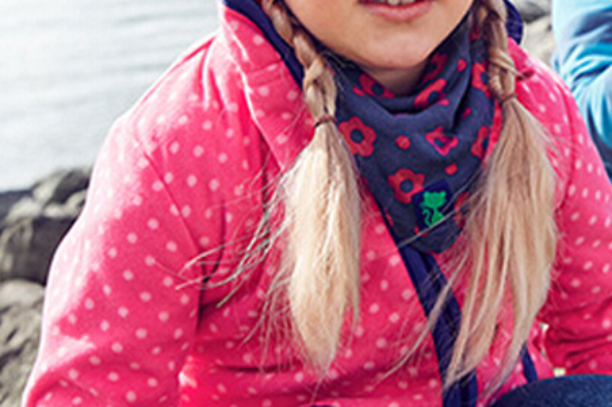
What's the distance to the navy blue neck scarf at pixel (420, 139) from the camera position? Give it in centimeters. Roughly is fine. 130
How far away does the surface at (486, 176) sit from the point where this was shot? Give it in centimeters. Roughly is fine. 134
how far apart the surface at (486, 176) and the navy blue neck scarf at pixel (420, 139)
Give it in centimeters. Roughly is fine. 6
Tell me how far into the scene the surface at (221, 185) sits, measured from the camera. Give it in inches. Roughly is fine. 50
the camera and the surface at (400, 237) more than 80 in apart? no
